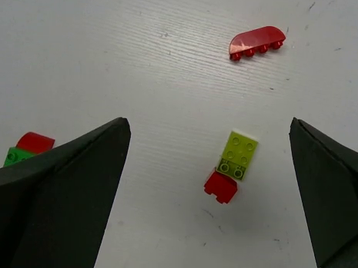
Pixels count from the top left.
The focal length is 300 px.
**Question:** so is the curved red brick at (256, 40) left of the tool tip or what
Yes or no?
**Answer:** no

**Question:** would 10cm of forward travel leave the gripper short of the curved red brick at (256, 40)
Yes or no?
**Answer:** yes

